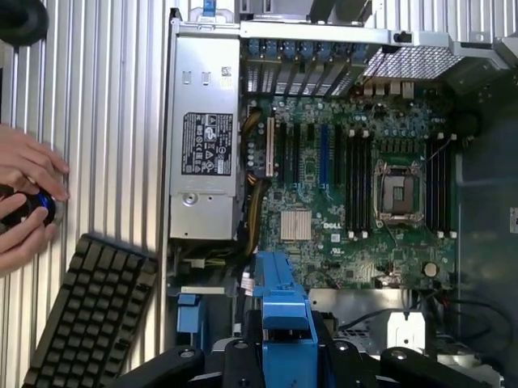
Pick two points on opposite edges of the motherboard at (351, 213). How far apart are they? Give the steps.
Actual span ≈ 29.0 cm
Opposite edges: (350, 95), (353, 288)
Span in pixels = sqrt((353 - 350)^2 + (288 - 95)^2) = 193 px
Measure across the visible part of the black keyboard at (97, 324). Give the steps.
Actual span ≈ 12.2 cm
Opposite edges: (53, 307), (133, 339)
Span in pixels = sqrt((133 - 53)^2 + (339 - 307)^2) = 86 px
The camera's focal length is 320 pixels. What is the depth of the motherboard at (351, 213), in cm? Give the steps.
Depth = focal length * actual span / span in pixels = 320 * 29.0 / 193 = 48.1 cm
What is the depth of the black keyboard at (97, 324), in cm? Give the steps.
Depth = focal length * actual span / span in pixels = 320 * 12.2 / 86 = 45.4 cm
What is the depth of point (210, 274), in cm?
38.4
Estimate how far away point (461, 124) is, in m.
0.463
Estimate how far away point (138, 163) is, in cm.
48.6
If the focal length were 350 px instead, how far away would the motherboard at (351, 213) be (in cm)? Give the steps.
Depth = focal length * actual span / span in pixels = 350 * 29.0 / 193 = 52.6 cm
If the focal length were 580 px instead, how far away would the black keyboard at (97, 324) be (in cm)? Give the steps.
Depth = focal length * actual span / span in pixels = 580 * 12.2 / 86 = 82.3 cm
